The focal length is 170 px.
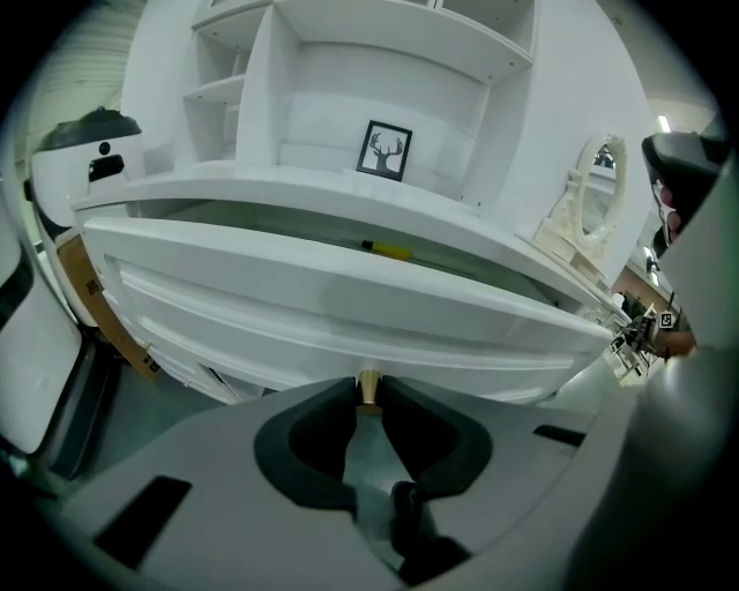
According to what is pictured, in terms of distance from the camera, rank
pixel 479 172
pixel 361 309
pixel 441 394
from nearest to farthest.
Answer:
pixel 441 394 < pixel 361 309 < pixel 479 172

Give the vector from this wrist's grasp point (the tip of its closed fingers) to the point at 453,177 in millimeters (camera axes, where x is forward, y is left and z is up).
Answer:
(451, -317, 501)

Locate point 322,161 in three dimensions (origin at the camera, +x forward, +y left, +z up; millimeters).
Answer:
(535, 167, 482)

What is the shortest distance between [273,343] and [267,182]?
0.336 ft

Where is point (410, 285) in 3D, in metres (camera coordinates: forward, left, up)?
(0.089, -0.022, 0.004)

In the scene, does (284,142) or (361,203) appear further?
(284,142)

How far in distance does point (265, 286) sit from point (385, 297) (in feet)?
0.217

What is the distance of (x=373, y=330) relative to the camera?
0.103 meters

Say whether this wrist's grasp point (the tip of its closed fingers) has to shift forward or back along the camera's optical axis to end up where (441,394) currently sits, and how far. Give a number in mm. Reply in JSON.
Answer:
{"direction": "back", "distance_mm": 37}

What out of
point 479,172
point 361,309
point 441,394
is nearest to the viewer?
point 441,394

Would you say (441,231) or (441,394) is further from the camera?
(441,231)

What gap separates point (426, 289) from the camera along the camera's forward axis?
9.0 centimetres

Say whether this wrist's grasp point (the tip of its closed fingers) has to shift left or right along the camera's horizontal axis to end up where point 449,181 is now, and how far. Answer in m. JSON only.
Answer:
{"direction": "right", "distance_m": 0.303}

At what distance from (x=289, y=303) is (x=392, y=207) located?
0.082 meters

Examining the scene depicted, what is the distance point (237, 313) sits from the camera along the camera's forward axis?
0.326 ft

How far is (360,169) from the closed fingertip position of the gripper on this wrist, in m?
0.618

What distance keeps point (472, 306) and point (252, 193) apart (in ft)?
0.507

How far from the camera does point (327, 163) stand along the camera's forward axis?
1.772ft

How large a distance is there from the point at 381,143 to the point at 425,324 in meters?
0.663

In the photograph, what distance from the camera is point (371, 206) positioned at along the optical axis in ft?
0.324

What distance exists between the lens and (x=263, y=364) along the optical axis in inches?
4.25

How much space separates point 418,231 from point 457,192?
673 millimetres

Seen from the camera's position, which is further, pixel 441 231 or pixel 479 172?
pixel 479 172

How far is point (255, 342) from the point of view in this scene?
0.334 ft

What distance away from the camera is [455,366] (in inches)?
4.27

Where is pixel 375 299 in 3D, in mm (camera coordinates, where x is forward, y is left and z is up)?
(91, -4, -3)

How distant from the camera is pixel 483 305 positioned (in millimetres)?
93
